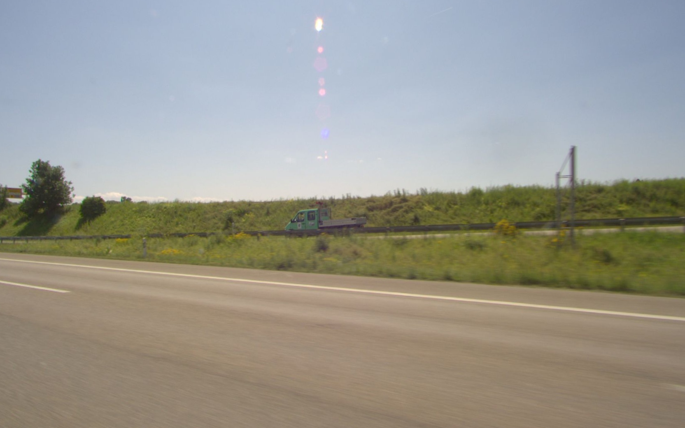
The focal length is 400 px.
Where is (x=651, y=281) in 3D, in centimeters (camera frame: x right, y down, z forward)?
(781, 165, 1055)

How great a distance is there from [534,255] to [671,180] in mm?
20135

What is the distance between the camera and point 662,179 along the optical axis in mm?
28395

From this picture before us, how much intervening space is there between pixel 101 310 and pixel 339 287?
18.1 feet

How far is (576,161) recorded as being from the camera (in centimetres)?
1584

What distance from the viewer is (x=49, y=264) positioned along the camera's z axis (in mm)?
16807

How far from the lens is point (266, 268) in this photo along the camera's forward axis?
49.9ft

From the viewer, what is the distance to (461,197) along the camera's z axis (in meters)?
34.1

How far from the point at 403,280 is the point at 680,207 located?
24.4 m

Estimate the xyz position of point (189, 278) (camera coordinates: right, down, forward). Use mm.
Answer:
(-4662, 1906, 12116)

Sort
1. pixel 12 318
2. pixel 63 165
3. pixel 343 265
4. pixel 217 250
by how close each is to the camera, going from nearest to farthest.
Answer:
1. pixel 12 318
2. pixel 343 265
3. pixel 217 250
4. pixel 63 165

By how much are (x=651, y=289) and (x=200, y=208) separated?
43.2 meters

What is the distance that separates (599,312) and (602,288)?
11.3ft

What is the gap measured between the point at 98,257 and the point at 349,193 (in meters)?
23.5

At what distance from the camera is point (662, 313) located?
7.52 m

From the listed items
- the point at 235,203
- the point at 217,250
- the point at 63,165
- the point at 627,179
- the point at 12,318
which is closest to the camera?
the point at 12,318

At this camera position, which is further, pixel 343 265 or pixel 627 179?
pixel 627 179

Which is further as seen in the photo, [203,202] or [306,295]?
[203,202]

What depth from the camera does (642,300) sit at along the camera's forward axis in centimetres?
890

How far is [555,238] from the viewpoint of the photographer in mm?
16866

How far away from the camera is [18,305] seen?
7593mm

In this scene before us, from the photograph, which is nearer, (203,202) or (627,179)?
(627,179)

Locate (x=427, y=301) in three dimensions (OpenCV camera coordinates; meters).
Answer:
(1.80, 1.78, 8.56)
